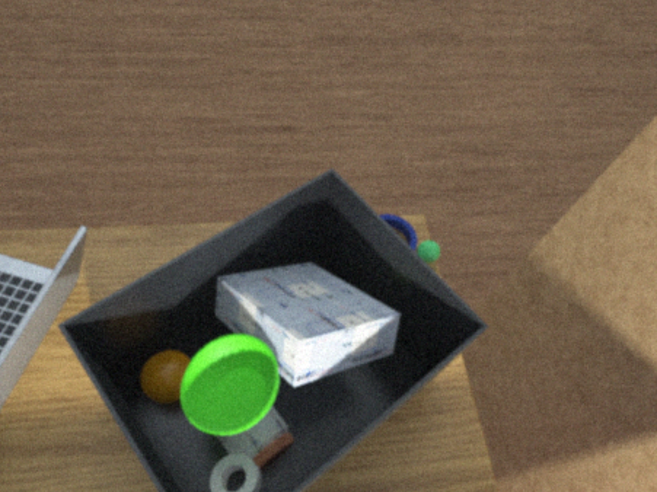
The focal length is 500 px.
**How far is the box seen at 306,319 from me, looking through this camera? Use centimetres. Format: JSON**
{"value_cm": 59.9}

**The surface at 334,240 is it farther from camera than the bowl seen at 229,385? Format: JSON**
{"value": true}

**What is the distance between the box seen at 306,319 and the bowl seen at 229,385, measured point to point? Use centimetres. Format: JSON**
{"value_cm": 12.8}

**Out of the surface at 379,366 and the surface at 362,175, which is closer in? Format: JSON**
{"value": "surface at 379,366"}

